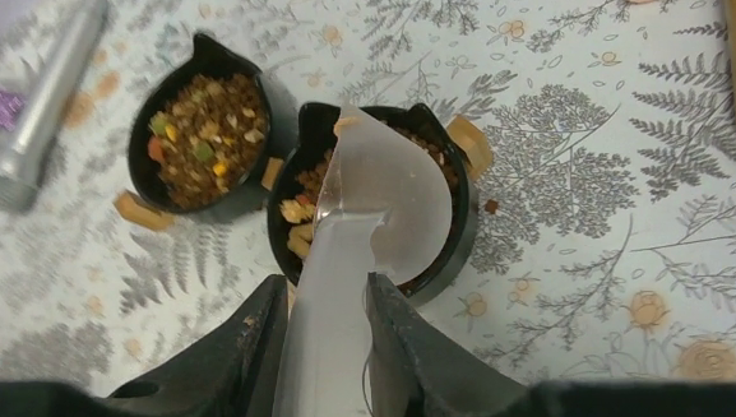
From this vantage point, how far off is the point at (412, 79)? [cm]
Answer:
40.9 centimetres
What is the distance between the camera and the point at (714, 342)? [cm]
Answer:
30.1 centimetres
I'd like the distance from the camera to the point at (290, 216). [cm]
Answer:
35.8 centimetres
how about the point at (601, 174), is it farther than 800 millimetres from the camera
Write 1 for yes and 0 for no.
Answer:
0
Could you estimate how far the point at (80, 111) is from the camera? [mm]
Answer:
523 millimetres
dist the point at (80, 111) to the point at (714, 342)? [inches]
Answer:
21.3 inches
